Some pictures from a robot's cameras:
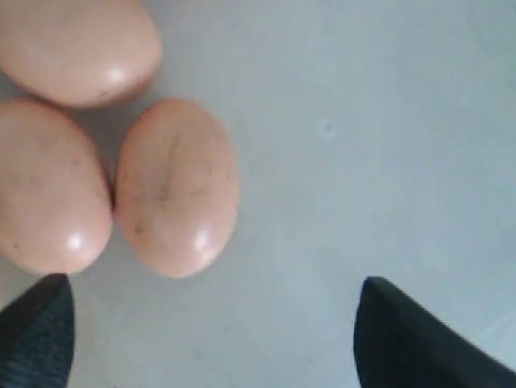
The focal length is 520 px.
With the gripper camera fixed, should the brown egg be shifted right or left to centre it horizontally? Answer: right
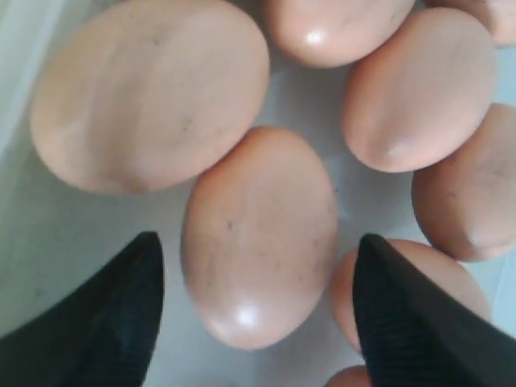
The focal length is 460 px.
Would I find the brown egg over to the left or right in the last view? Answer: left
